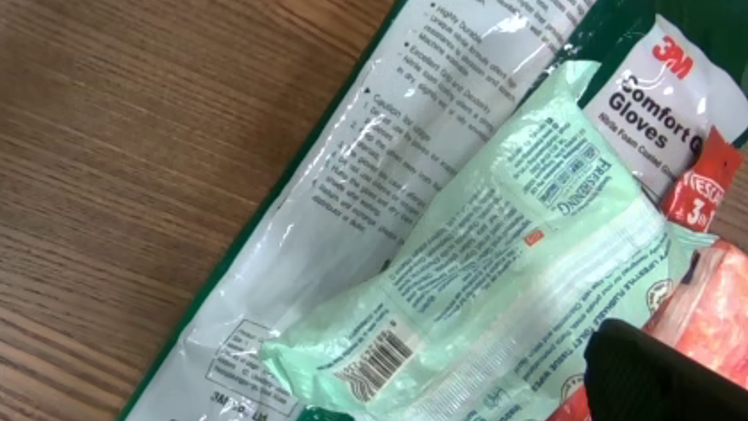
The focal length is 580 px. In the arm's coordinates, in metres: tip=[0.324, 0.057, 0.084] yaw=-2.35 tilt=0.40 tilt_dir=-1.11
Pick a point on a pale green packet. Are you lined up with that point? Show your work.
Pale green packet: at (439, 352)
Where the gripper would land: (249, 232)
Error right in the image ≈ 0.051 m
Error up in the image ≈ -0.028 m
Image right, in the arm's axes = (cos(yaw), sin(yaw)) = (cos(-2.35), sin(-2.35)) = (-0.703, -0.711)
Image up, in the arm's axes = (-sin(yaw), cos(yaw)) = (0.711, -0.703)
Move = error right * image right + error up * image up = 0.051 * (-0.703, -0.711) + (-0.028) * (0.711, -0.703) = (-0.056, -0.017) m
Goal = tip + move = (0.324, 0.057) + (-0.056, -0.017) = (0.268, 0.040) m
Distance to move = sqrt((-0.056)^2 + (-0.017)^2) = 0.059 m
Lined up (within 0.02 m)? 0.059 >= 0.02, so no
